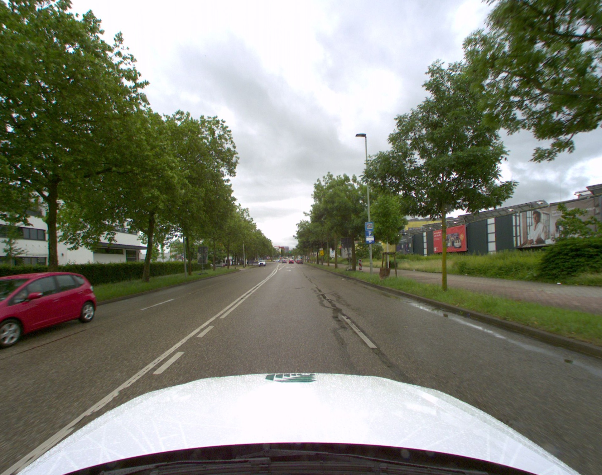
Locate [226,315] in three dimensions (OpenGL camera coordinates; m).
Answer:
(-2.08, -2.14, -8.14)

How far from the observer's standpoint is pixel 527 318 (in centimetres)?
658

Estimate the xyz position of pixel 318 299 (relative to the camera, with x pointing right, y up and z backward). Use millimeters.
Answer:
(599, -2327, -11284)

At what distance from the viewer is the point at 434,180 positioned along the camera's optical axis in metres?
12.4

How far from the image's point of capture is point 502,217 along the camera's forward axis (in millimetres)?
32668

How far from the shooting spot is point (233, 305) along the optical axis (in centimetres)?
1017

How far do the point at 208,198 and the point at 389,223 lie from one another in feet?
42.6

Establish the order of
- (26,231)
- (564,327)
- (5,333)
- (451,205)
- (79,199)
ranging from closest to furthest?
1. (564,327)
2. (5,333)
3. (451,205)
4. (79,199)
5. (26,231)

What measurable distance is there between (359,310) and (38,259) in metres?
43.3

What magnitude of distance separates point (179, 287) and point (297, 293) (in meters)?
11.0

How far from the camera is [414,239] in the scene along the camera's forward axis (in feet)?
176

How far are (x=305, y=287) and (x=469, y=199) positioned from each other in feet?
28.2

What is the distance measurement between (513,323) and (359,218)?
18209mm

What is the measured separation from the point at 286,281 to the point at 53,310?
48.2ft

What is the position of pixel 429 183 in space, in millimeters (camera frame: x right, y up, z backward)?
(5120, 2125, -12663)

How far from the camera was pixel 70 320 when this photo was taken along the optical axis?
7.76 meters

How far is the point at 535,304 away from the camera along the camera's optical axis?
24.9 ft

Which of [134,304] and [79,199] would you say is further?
[79,199]

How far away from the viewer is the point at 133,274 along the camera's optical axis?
27.8m

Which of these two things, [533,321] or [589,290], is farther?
[589,290]

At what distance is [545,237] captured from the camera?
2690cm

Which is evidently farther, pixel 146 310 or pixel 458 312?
pixel 146 310

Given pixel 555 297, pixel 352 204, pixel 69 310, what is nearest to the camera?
pixel 69 310
